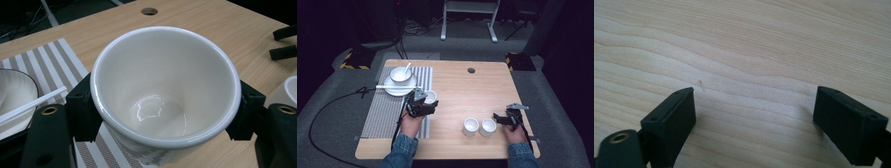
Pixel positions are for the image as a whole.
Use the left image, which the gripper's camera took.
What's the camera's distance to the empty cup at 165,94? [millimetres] 129 mm
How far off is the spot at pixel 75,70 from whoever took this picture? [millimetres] 298 mm
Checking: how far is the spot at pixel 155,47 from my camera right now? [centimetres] 9.9 cm
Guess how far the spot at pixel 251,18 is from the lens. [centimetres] 42.7 cm
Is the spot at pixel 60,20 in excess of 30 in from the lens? yes
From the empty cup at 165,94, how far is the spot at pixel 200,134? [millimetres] 70 mm
